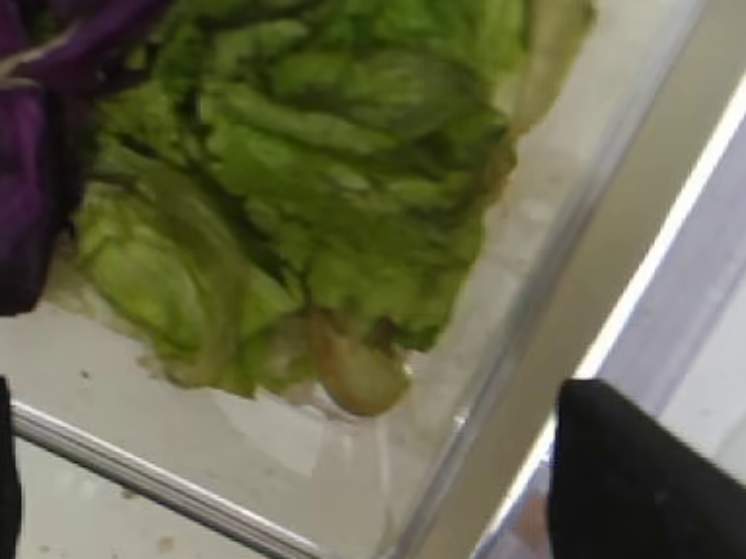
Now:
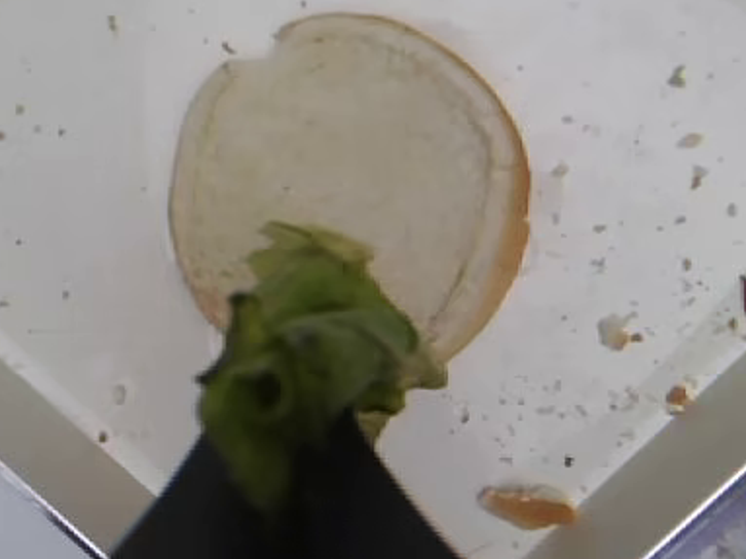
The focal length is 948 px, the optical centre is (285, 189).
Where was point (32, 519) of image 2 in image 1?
out of view
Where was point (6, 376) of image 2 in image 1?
out of view
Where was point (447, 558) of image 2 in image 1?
on the gripper
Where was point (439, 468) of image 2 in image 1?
out of view
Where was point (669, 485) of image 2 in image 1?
out of view
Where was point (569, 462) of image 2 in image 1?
out of view
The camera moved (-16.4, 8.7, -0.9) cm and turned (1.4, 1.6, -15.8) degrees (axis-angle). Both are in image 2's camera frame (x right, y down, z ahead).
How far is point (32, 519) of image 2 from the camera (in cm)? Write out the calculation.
Same point in image 1: out of view, so can't triangulate
Estimated depth ≈ 27.2 cm
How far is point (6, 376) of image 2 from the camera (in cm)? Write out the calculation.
Same point in image 1: out of view, so can't triangulate
Estimated depth ≈ 26.2 cm
